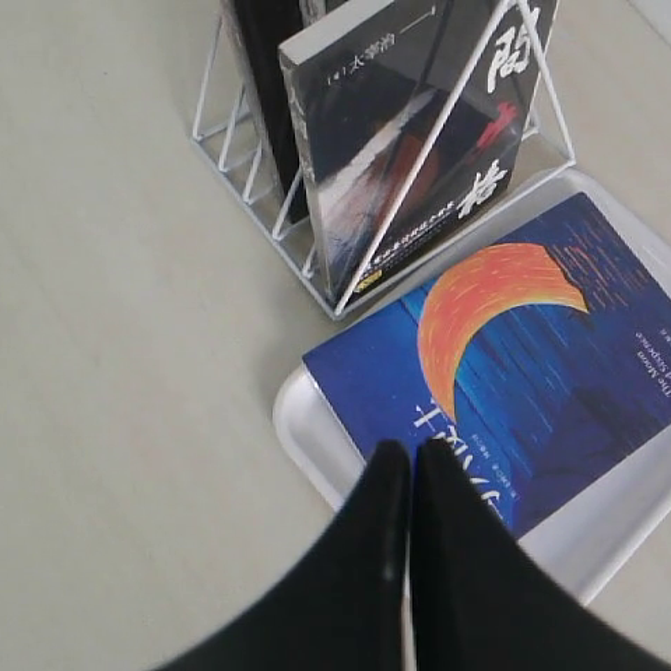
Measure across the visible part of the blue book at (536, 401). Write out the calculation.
Actual size ≈ 14.4 cm
Edge pixels: (441, 275), (595, 479)
Size in the image = √((595 − 441)² + (479 − 275)²) = 256 px
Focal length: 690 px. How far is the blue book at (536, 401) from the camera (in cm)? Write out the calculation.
Depth = focal length × actual size / size in the image = 690 × 14.4 / 256 = 38.8 cm
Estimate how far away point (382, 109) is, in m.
0.286
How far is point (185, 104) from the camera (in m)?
0.462
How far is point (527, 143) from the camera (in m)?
0.470
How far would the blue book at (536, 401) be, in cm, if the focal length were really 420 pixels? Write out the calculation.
Depth = focal length × actual size / size in the image = 420 × 14.4 / 256 = 23.6 cm
